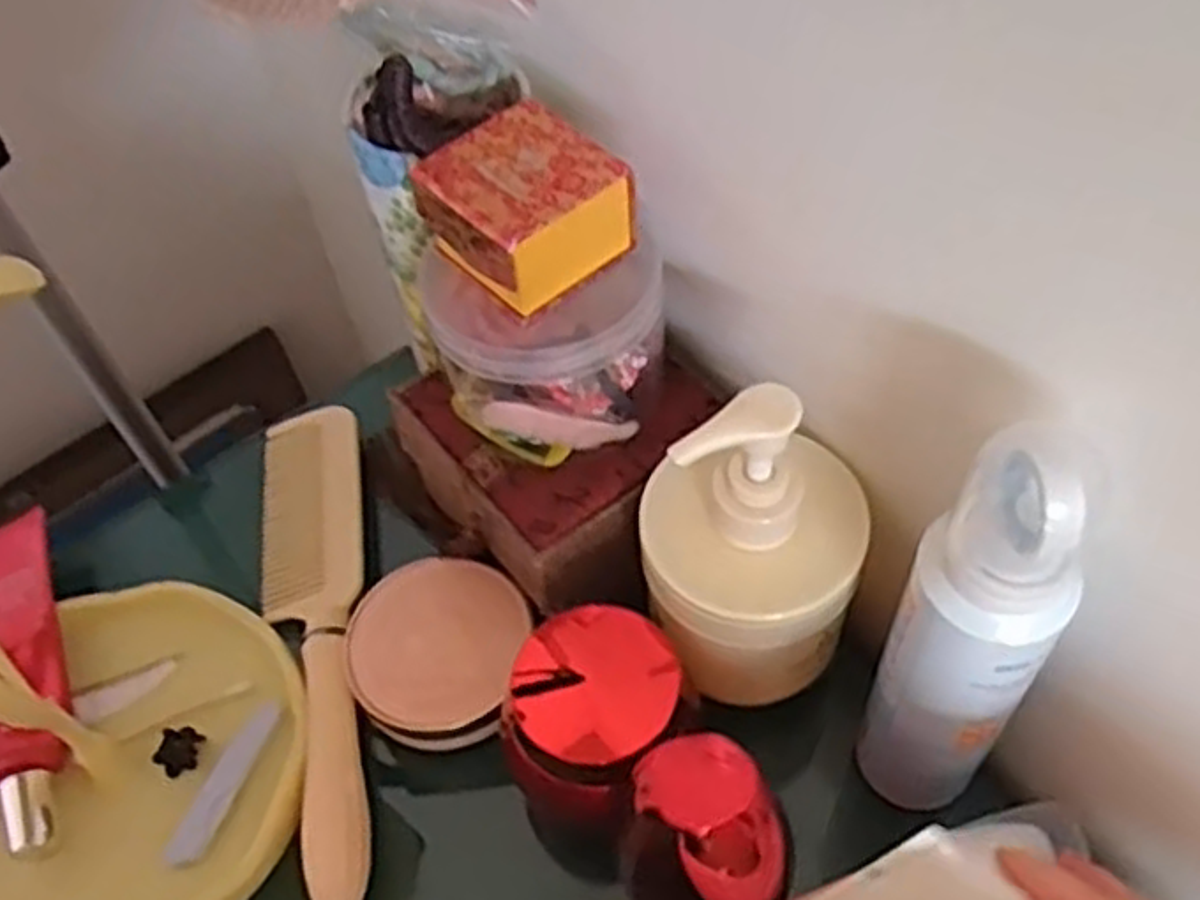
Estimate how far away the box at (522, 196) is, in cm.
37.1
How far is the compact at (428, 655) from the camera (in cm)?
43.2
